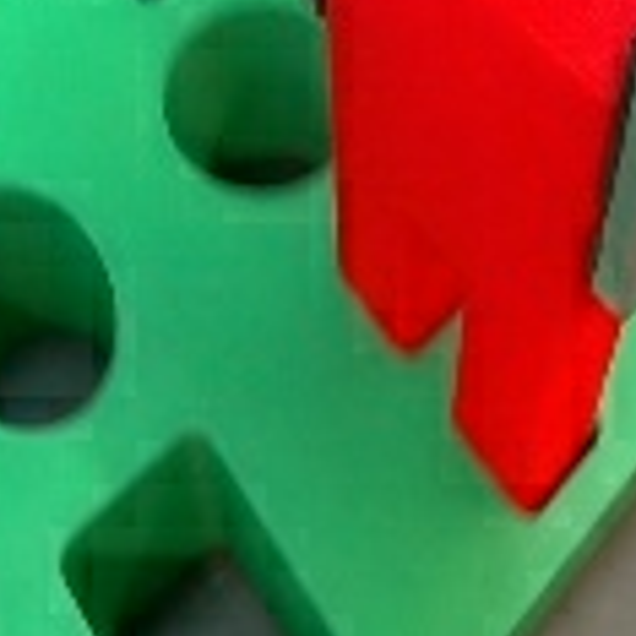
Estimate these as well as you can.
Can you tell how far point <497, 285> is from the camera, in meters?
about 0.147 meters

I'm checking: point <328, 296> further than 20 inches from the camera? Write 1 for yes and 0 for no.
0

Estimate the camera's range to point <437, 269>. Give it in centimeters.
about 18.3 centimeters

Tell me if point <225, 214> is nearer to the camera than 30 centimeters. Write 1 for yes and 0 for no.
1

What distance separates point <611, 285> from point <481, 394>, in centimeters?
about 5.3 centimeters

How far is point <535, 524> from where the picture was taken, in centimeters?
about 17.9 centimeters

